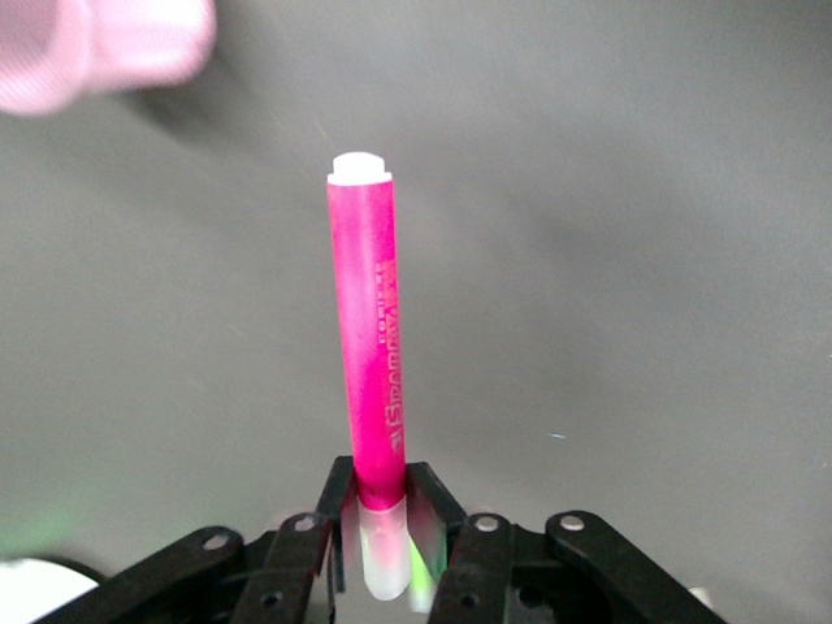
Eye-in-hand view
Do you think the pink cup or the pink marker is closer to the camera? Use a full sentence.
Between the pink cup and the pink marker, the lens is nearest to the pink marker.
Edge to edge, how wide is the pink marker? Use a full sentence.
Measured across, the pink marker comes to 1.5 centimetres.
